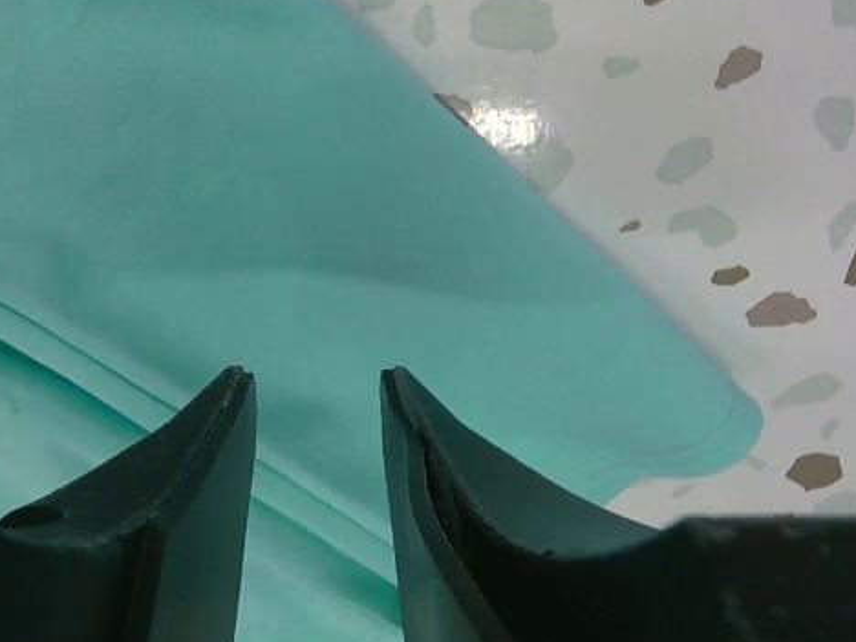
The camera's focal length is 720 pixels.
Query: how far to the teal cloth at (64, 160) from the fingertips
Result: 7.7 centimetres
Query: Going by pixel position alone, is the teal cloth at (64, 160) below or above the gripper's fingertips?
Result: above
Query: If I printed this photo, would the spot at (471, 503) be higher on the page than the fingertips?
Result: no
